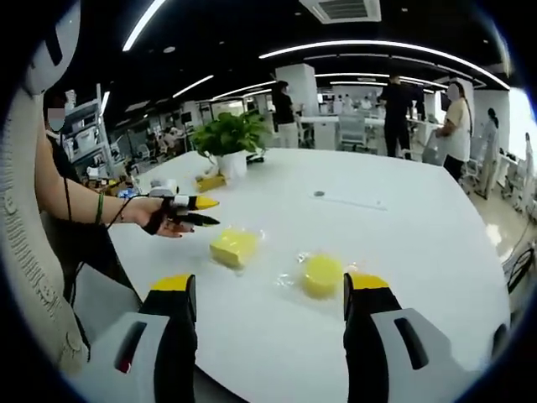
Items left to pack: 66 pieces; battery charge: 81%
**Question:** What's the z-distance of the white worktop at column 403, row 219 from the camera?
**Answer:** About 16.1 inches

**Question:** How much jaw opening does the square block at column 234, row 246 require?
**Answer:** About 3.6 inches

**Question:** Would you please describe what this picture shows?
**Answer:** A robot's gripper with yellow-tipped fingers faces a white table holding two yellow items in clear plastic and a potted plant, with a person's hand reaching in from the left and several people in a large office-like room behind.

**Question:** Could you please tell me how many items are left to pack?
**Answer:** 66 pieces are left.

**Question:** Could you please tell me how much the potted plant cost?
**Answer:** I'm sorry, but the photo can't tell me what the plant cost.

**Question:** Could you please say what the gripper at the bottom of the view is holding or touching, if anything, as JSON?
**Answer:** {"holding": null, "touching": null}

